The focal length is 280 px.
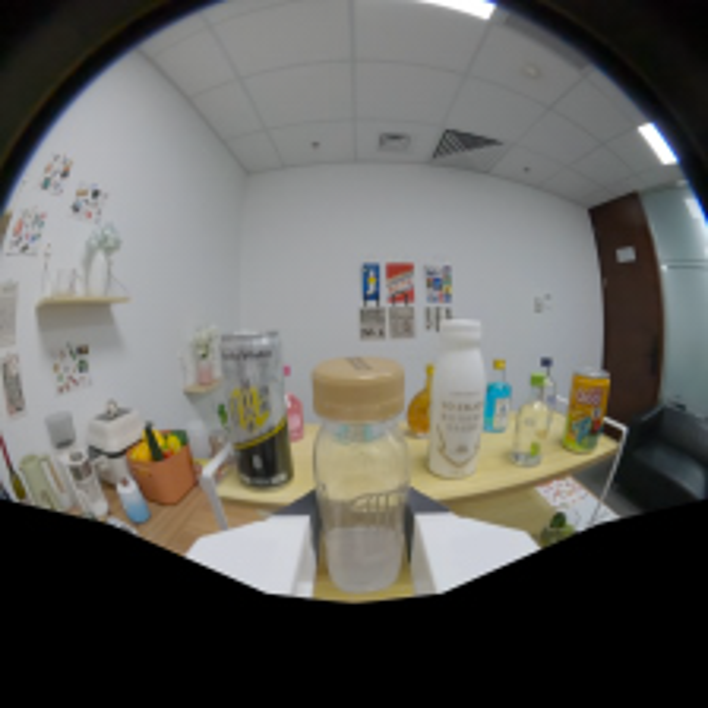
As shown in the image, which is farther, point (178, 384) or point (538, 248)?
point (538, 248)

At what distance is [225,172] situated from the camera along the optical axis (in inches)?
58.90

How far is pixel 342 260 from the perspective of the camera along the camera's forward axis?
1979 mm

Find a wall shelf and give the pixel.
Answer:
(86, 301)

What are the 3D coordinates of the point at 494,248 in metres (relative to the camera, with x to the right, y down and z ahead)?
(1.163, -0.895, 1.953)

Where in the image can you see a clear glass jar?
[361,497]

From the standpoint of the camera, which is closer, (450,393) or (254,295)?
(450,393)

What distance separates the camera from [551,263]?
6.417ft

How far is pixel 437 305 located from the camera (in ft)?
6.61

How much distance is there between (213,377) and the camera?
55.21 inches

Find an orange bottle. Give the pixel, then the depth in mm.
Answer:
[421, 402], 332 mm

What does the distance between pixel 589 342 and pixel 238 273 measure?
132.04 inches

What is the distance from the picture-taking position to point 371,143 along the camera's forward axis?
1.61 metres

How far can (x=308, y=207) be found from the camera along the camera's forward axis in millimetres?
1927

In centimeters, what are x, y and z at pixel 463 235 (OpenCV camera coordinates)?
(87.2, -96.7, 194.5)

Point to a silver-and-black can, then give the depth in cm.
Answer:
[254, 409], 20.9 cm

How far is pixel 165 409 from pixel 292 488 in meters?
1.19

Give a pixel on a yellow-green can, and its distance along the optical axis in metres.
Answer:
(586, 412), 0.217 metres

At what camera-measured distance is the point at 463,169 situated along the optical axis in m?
1.86

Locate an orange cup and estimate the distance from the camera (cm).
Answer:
[162, 469], 54.3 cm

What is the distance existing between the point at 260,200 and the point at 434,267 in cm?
150.5

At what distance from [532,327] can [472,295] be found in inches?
25.83

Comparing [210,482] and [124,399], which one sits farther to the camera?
[124,399]
